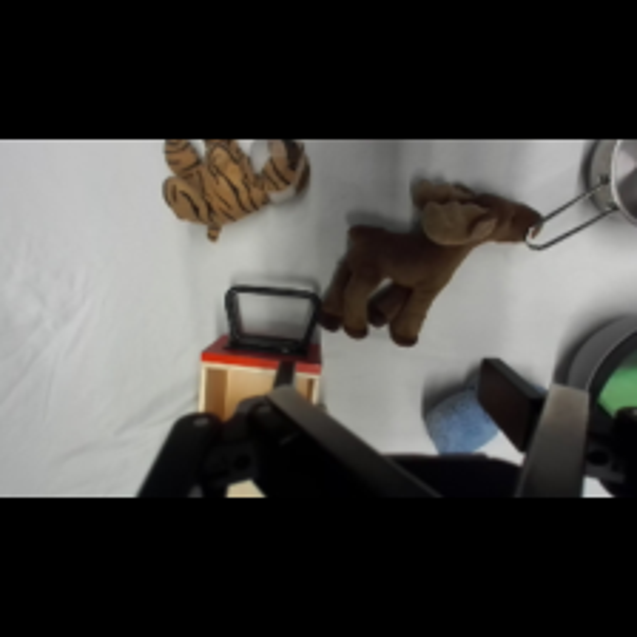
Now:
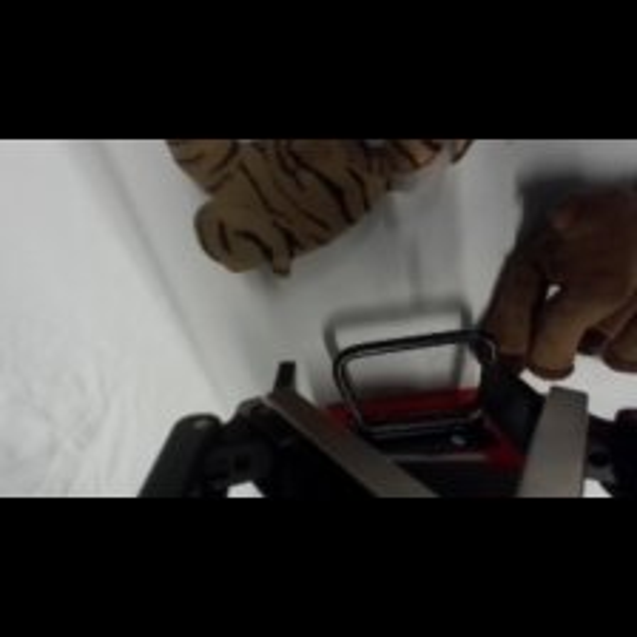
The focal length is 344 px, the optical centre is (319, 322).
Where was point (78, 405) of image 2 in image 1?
[65, 295]
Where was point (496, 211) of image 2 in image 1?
[335, 232]
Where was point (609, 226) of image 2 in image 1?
[370, 241]
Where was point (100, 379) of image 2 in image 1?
[86, 280]
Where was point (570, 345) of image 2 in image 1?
[358, 311]
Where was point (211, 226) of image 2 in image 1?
[170, 186]
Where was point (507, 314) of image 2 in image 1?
[332, 289]
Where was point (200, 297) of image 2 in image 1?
[162, 242]
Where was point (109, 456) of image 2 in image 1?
[72, 338]
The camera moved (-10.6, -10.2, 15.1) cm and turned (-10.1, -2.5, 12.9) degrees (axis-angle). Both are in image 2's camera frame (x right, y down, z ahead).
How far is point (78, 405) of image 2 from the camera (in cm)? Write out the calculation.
Match in image 1: (65, 295)
Lens distortion: small
Corrected for the turn = (65, 295) rotated by (10.1, 2.5, -12.9) degrees = (78, 291)
Disparity in y = 291 - 405 = -114 px
Pixels from centre = 291 - 322 = -31 px
Depth = (focal length * move down - pixels from centre * move ahead) / disparity = (344 * (-10.2) - (-31) * 15.1) / (-114) = (-3508.8 - (-468.1)) / (-114) = -3040.7 / (-114) = 26.7 cm
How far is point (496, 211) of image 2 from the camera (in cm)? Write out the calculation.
Match in image 1: (335, 232)
Lens distortion: small
Corrected for the turn = (335, 232) rotated by (10.1, 2.5, -12.9) degrees = (323, 160)
Disparity in x = 323 - 496 = -173 px
Pixels from centre = 323 - 319 = 4 px
Depth = (focal length * move right - pixels from centre * move ahead) / disparity = (344 * (-10.6) - 4 * 15.1) / (-173) = (-3646.4 - 60.4) / (-173) = -3706.8 / (-173) = 21.4 cm
